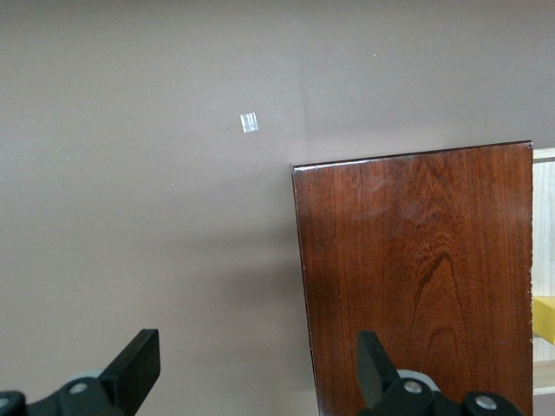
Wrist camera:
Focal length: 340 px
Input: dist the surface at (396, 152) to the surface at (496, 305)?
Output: roughly 0.280 m
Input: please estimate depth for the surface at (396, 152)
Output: roughly 0.562 m
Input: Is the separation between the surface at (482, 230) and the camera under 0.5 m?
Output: yes
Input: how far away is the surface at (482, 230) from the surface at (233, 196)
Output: roughly 0.368 m
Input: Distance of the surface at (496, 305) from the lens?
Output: roughly 0.381 m
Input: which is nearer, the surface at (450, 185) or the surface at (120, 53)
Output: the surface at (450, 185)
